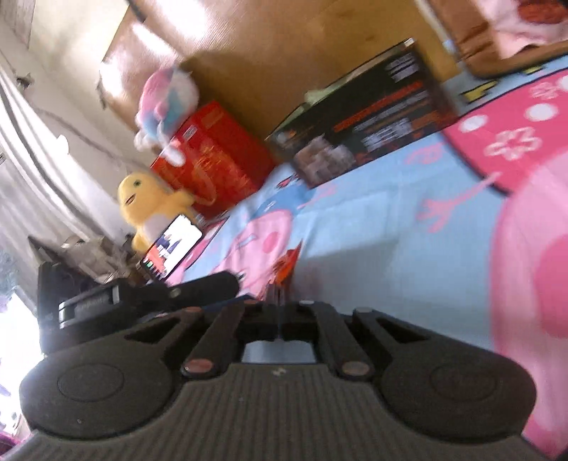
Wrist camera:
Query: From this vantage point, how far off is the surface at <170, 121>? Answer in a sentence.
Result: The surface at <170, 121> appears at a camera distance of 0.434 m.
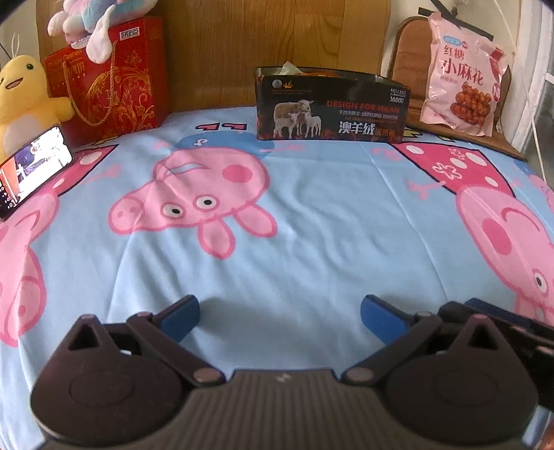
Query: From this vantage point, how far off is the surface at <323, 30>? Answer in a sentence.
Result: The surface at <323, 30> appears at a camera distance of 0.345 m.
